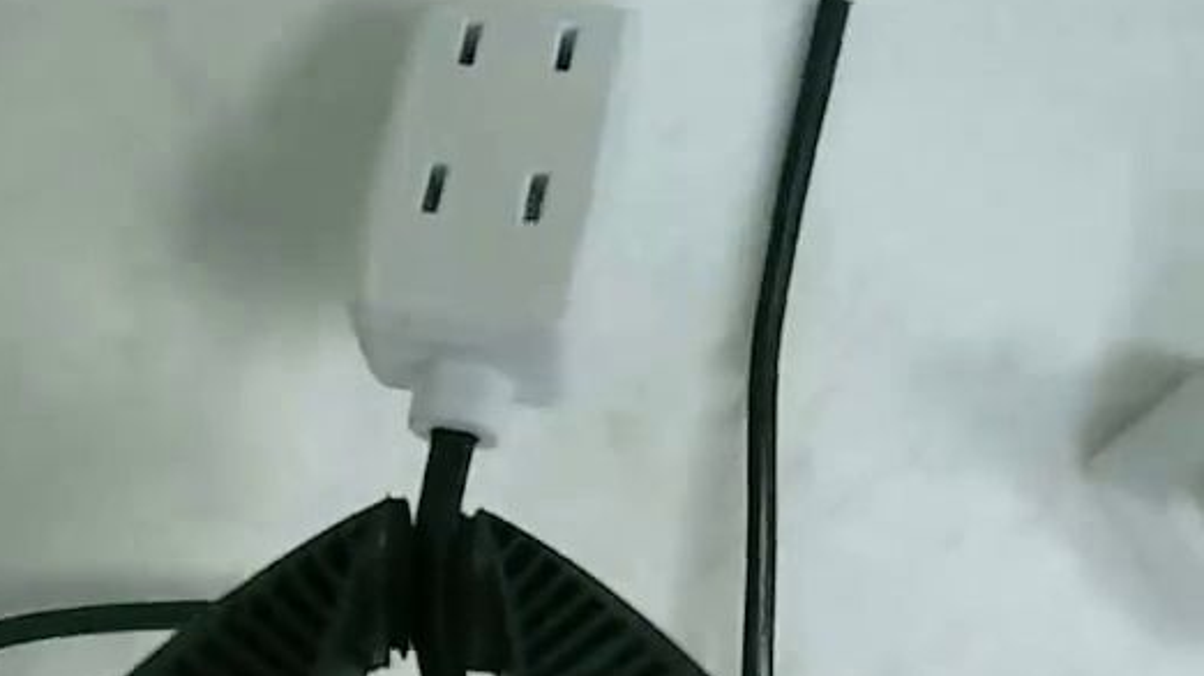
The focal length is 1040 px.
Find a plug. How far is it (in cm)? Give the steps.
Location: (490, 158)
Endpoints: (443, 424), (515, 11)
Apparent size = sqrt((515 - 443)^2 + (424 - 11)^2) = 419 px
Real size ≈ 5.4 cm
Distance = focal length * real size / apparent size = 1040 * 5.4 / 419 = 13.4 cm
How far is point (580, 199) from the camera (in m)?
0.126
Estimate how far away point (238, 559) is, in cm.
15.8
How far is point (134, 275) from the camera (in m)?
0.150
